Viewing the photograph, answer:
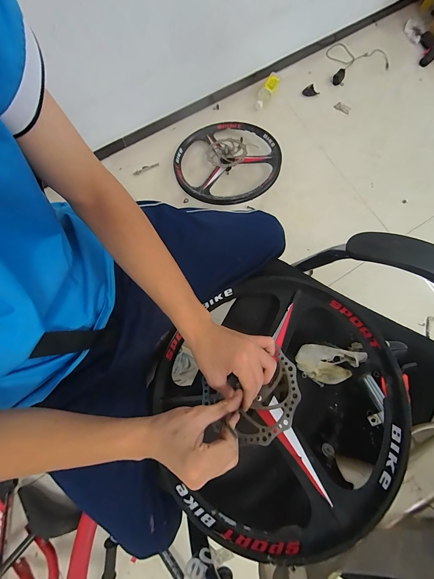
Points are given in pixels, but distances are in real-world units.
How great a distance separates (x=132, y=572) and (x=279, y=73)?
198.4 centimetres

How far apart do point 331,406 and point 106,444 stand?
0.403 meters

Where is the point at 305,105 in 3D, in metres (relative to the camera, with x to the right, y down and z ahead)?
(0.399, -0.834, 1.195)

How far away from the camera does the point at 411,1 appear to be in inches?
54.14

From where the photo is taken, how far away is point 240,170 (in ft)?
3.693

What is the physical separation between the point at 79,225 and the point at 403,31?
6.016 feet

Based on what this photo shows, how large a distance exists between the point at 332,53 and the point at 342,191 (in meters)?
0.736

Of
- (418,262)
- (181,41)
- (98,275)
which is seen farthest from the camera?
(181,41)

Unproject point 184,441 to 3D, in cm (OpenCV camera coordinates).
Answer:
(-3.6, 16.7, 29.0)

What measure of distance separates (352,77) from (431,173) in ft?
1.910

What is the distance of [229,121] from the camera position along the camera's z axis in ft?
3.612

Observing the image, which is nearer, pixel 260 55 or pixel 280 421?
pixel 280 421

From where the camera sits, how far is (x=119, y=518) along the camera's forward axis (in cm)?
45.9

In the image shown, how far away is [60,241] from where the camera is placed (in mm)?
338

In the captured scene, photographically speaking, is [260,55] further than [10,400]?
Yes

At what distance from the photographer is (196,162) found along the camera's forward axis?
108.3cm

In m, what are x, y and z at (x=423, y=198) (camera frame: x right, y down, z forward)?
(0.871, -0.384, 1.115)

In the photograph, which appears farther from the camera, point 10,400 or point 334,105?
point 334,105

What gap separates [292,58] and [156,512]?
5.610 feet

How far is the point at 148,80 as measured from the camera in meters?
0.982

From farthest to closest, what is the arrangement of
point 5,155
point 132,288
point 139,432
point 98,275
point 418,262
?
point 132,288, point 98,275, point 418,262, point 139,432, point 5,155

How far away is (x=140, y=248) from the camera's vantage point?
0.341 meters

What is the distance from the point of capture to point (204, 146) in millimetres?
1090
